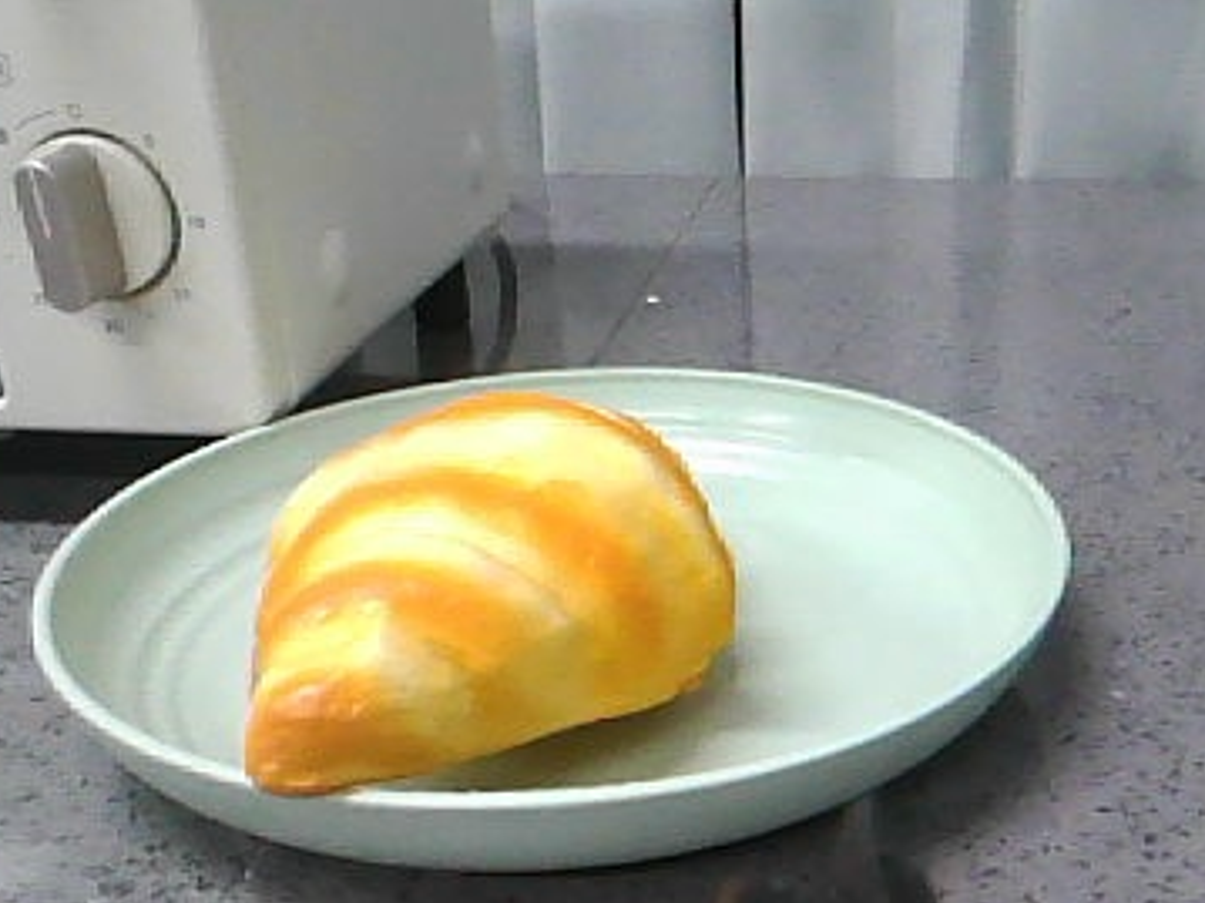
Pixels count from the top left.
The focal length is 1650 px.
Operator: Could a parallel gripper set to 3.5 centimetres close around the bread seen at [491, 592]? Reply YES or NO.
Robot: NO
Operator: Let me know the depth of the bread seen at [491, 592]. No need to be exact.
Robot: 26 centimetres
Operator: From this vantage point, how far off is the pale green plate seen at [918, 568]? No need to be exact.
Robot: 36 centimetres
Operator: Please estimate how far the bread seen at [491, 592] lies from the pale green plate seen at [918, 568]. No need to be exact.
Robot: 13 centimetres
